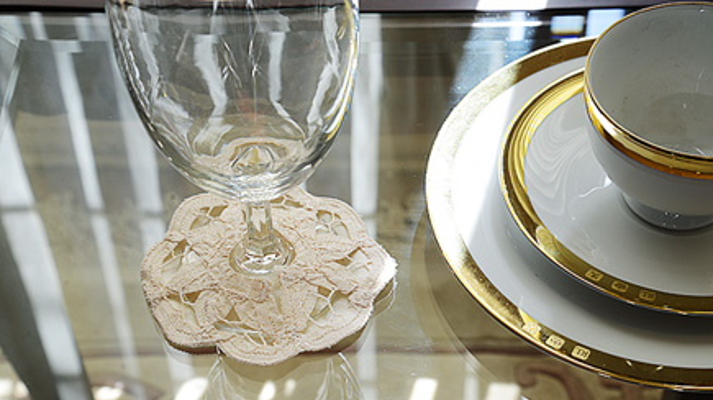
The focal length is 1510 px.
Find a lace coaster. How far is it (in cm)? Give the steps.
Pixel: (259, 304)
Endpoints: (145, 287), (394, 271)
Apparent size = √((394 - 145)² + (287 - 271)²) = 250 px
Physical size ≈ 11.3 cm
Distance from the camera = focal length × physical size / apparent size = 1510 × 11.3 / 250 = 68.3 cm
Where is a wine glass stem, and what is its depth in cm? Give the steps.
Pixel: (261, 243)
Endpoints: (259, 204), (261, 274)
Apparent size = √((261 - 259)² + (274 - 204)²) = 70 px
Physical size ≈ 3.2 cm
Distance from the camera = focal length × physical size / apparent size = 1510 × 3.2 / 70 = 69.0 cm
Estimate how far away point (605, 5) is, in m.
0.828
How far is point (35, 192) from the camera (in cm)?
72.8
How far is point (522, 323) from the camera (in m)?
0.652
